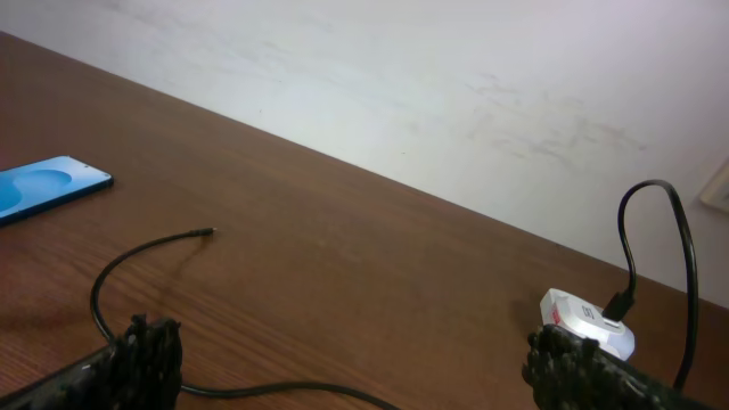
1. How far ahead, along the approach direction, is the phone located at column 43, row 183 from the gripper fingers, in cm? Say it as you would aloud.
Twenty-seven centimetres
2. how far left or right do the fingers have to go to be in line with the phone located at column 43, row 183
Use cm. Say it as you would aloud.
Thirty-two centimetres to the left
